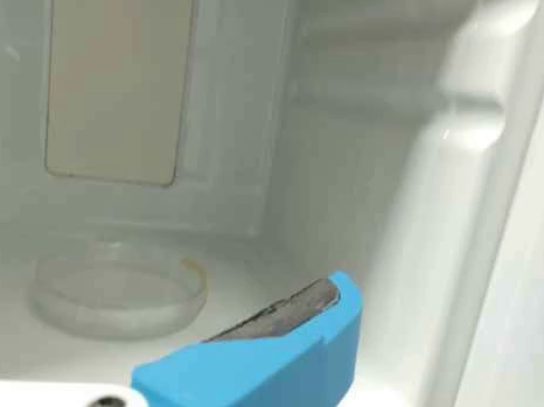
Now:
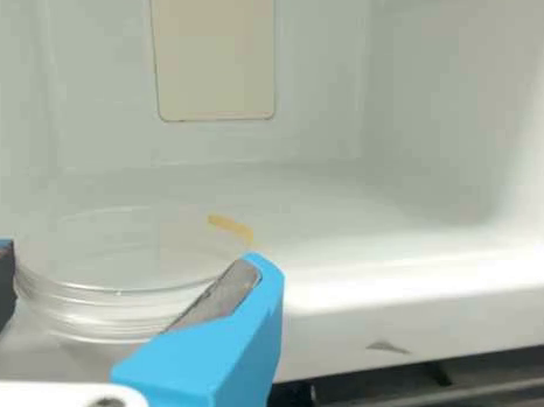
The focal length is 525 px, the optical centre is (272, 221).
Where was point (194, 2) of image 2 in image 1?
[98, 72]
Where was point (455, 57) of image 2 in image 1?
[335, 175]
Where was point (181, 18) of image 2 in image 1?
[83, 84]
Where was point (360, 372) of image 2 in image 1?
out of view
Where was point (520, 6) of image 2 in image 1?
[386, 145]
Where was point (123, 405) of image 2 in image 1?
on the gripper
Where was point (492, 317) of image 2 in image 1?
out of view
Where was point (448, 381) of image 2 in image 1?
out of view
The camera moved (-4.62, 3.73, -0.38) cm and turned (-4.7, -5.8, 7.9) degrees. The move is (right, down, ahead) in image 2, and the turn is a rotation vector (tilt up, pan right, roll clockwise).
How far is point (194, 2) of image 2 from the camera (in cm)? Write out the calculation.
In image 1: (98, 72)
Lens distortion: small
Corrected for the turn = (98, 72) rotated by (4.7, 5.8, -7.9) degrees = (130, 52)
Disparity in x = 130 - 194 = -64 px
Pixels from centre = 130 - 272 = -142 px
Depth = (focal length * move right - pixels from centre * move ahead) / disparity = (525 * (-4.62) - (-142) * (-0.38)) / (-64) = (-2425.5 - 53.96) / (-64) = -2479.46 / (-64) = 38.7 cm
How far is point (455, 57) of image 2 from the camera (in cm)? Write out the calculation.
In image 1: (335, 175)
Lens distortion: small
Corrected for the turn = (335, 175) rotated by (4.7, 5.8, -7.9) degrees = (380, 118)
Disparity in x = 380 - 455 = -75 px
Pixels from centre = 380 - 272 = 108 px
Depth = (focal length * move right - pixels from centre * move ahead) / disparity = (525 * (-4.62) - 108 * (-0.38)) / (-75) = (-2425.5 - (-41.04)) / (-75) = -2384.46 / (-75) = 31.8 cm
